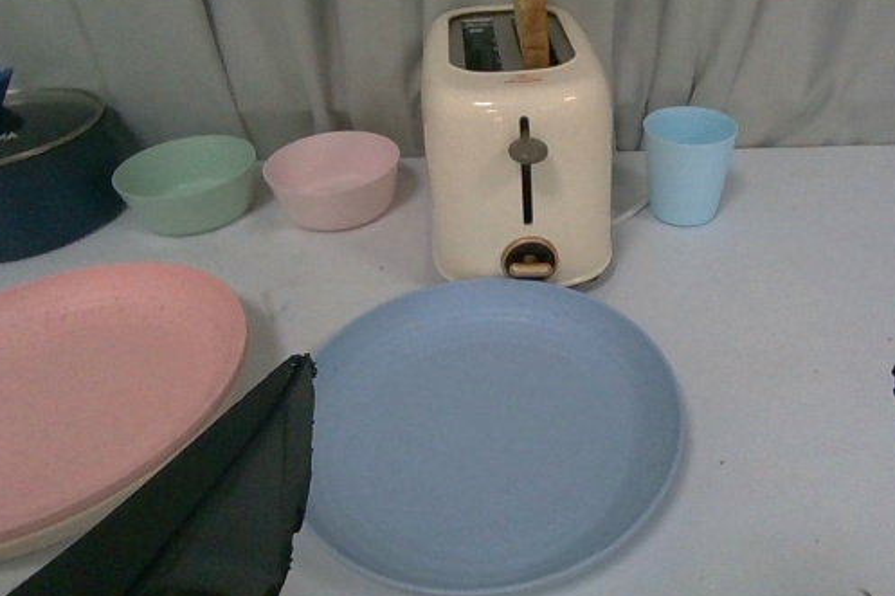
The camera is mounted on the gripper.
Q: From the wrist camera view, how far is the blue plate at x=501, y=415 from the fingertips? Tell me briefly.
A: About 34.9 cm from the blue plate.
